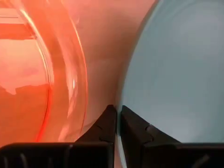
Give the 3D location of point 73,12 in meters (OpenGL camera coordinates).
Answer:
(-0.026, 0.047, -0.099)

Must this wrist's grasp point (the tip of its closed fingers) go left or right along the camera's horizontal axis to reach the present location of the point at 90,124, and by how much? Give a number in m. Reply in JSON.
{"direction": "left", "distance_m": 0.022}

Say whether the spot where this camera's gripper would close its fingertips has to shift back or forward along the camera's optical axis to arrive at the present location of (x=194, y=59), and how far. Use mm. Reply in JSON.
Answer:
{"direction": "forward", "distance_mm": 29}

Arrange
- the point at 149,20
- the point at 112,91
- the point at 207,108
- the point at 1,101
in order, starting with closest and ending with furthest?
1. the point at 1,101
2. the point at 149,20
3. the point at 112,91
4. the point at 207,108

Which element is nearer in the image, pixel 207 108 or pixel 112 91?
pixel 112 91

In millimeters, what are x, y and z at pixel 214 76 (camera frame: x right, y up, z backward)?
(104, 7, -156)

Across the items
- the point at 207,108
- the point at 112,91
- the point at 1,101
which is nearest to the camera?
the point at 1,101

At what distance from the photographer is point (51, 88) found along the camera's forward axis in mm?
95

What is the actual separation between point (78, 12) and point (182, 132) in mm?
144

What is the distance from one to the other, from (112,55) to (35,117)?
0.072 meters

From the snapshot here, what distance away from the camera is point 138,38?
0.107 meters

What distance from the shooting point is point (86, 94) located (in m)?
0.111

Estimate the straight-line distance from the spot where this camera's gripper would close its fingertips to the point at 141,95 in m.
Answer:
0.022

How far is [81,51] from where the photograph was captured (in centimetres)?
10.5

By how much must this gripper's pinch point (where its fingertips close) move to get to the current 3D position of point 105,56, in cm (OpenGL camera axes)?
(-1.1, 4.1, -1.0)

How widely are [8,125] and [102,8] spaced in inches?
3.94

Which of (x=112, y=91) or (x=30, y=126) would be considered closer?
(x=30, y=126)

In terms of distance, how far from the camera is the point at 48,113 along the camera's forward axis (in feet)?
0.309

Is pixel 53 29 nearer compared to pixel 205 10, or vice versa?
pixel 53 29

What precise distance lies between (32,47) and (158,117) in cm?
11.1

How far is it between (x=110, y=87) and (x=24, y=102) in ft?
0.211

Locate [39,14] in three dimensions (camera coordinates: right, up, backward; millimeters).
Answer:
(-43, 41, -86)

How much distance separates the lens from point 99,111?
12.0cm

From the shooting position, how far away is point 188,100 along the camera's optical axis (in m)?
0.148

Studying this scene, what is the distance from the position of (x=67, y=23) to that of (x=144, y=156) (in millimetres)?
88

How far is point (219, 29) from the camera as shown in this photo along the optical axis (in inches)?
5.53

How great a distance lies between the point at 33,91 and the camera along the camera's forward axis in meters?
0.088
